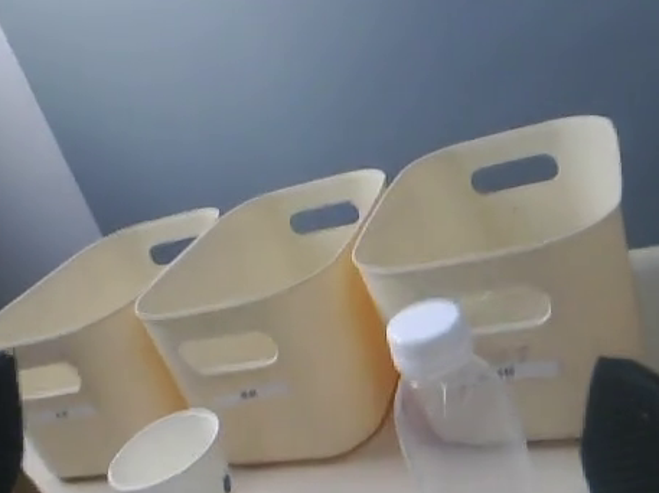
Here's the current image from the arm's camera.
How far above or below the gripper's pointing line does the bottle at column 465, row 460 sit in the in-hand camera?
Down: 16.4cm.
Is the bottle at column 465, row 460 left or right of the gripper, and by how much?
Right: 7.8cm.
How far forward must the end effector still travel before its fingertips draw level with the bottle at column 465, row 460?
18.4cm.
